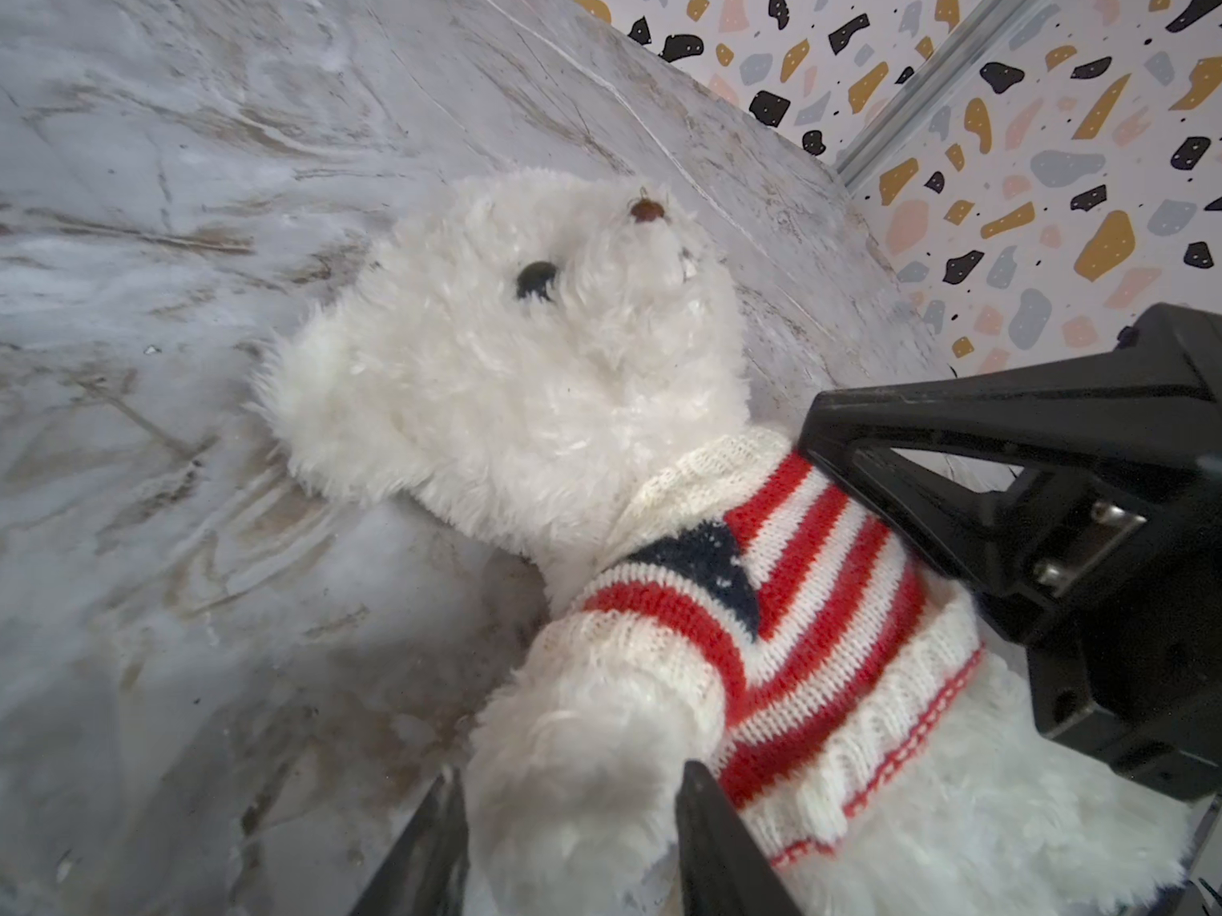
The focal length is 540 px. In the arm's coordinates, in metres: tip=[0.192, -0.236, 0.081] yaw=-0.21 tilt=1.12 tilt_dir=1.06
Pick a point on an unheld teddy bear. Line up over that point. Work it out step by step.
Unheld teddy bear: at (514, 380)
Spot straight below the gripper: (559, 808)
Offset right in the image ≈ -0.012 m
Offset up in the image ≈ 0.094 m
Image right, in the arm's axes = (cos(yaw), sin(yaw)) = (cos(-0.21), sin(-0.21)) = (0.978, -0.208)
Image up, in the arm's axes = (-sin(yaw), cos(yaw)) = (0.208, 0.978)
Move = offset right × image right + offset up × image up = -0.012 × (0.978, -0.208) + 0.094 × (0.208, 0.978) = (0.008, 0.094) m
New position = tip + move = (0.192, -0.236) + (0.008, 0.094) = (0.200, -0.142) m
Distance to move = √(0.008² + 0.094²) = 0.094 m
Lined up before moving (within 0.02 m)? 0.094 ≥ 0.02, so no
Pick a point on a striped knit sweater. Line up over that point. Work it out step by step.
Striped knit sweater: at (766, 594)
Spot straight below the gripper: (559, 808)
Offset right in the image ≈ 0.052 m
Offset up in the image ≈ 0.044 m
Image right, in the arm's axes = (cos(yaw), sin(yaw)) = (cos(-0.21), sin(-0.21)) = (0.978, -0.208)
Image up, in the arm's axes = (-sin(yaw), cos(yaw)) = (0.208, 0.978)
Move = offset right × image right + offset up × image up = 0.052 × (0.978, -0.208) + 0.044 × (0.208, 0.978) = (0.060, 0.032) m
New position = tip + move = (0.192, -0.236) + (0.060, 0.032) = (0.252, -0.204) m
Distance to move = √(0.060² + 0.032²) = 0.068 m
Lined up before moving (within 0.02 m)? 0.068 ≥ 0.02, so no
